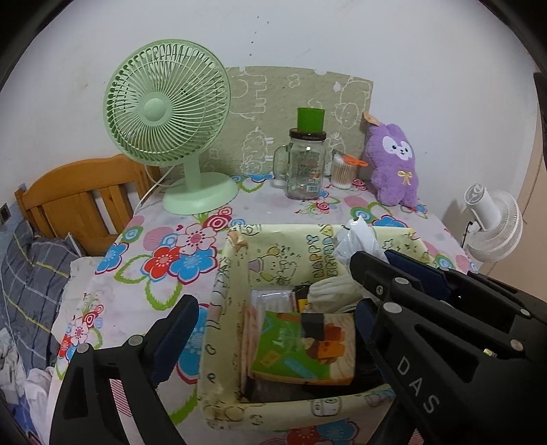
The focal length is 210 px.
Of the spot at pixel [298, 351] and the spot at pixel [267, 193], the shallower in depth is the spot at pixel [298, 351].
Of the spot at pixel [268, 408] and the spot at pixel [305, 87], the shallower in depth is the spot at pixel [268, 408].
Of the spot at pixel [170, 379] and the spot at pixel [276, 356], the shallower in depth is the spot at pixel [276, 356].
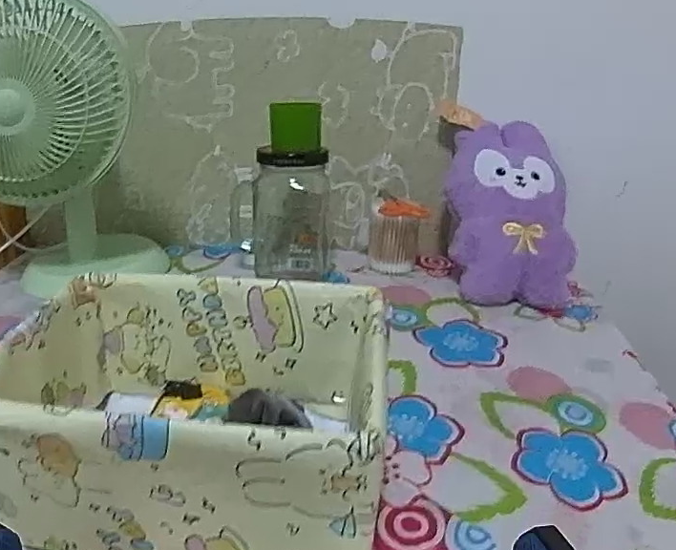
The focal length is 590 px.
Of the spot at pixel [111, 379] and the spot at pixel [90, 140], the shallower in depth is the spot at pixel [111, 379].
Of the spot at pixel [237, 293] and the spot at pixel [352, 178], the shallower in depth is the spot at pixel [237, 293].
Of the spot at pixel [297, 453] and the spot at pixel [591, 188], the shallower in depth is the spot at pixel [297, 453].
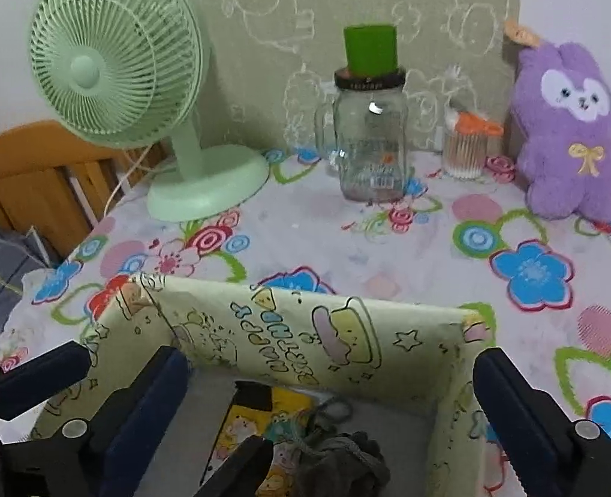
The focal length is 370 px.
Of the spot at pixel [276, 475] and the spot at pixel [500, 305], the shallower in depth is the spot at pixel [276, 475].
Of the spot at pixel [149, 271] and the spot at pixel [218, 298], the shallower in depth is the spot at pixel [218, 298].
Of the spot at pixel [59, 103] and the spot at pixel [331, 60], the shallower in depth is the spot at pixel [59, 103].
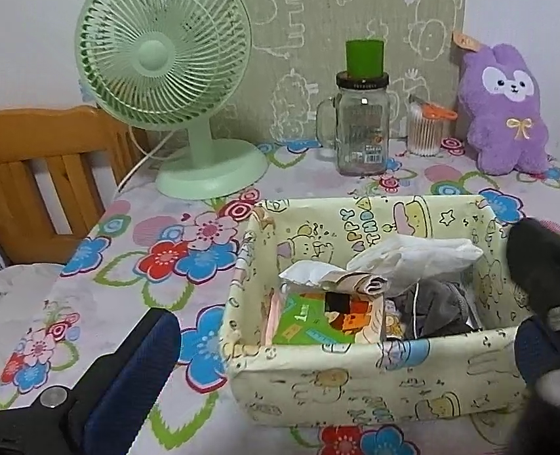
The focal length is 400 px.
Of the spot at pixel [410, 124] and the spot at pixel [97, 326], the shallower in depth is the spot at pixel [97, 326].
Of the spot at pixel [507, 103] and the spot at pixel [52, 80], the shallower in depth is the spot at pixel [507, 103].
